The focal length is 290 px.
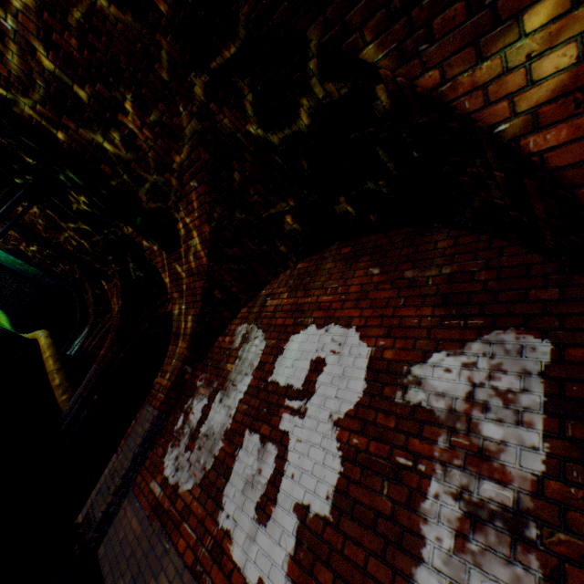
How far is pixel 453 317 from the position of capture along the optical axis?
79.0 inches

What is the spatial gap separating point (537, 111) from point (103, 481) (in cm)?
562

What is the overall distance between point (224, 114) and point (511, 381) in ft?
9.44

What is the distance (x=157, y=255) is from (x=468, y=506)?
16.5 feet

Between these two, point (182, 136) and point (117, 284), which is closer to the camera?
point (182, 136)

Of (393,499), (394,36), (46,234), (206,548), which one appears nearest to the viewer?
(394,36)

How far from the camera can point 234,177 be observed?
3.06 meters

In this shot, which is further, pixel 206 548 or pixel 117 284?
pixel 117 284

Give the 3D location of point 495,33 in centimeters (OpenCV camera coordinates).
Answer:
(88, -111, 125)

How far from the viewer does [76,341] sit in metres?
14.9

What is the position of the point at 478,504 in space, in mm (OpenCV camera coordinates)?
(894, 1017, 1399)

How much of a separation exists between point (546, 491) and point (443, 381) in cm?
65

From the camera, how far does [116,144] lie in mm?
3172

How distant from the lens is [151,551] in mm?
2729

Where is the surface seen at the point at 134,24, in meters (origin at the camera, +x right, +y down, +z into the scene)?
(-1.17, -1.99, 2.17)

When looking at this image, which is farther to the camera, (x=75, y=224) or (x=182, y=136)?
(x=75, y=224)

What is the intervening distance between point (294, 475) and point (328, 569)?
569 mm

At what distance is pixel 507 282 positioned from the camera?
1.89m

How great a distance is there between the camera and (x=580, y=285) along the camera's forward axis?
1609 mm

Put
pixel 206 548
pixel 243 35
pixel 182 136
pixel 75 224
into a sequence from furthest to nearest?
1. pixel 75 224
2. pixel 182 136
3. pixel 206 548
4. pixel 243 35

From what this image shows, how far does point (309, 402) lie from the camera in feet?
8.00

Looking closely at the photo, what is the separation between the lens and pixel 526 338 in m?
1.65

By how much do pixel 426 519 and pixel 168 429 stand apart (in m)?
3.28
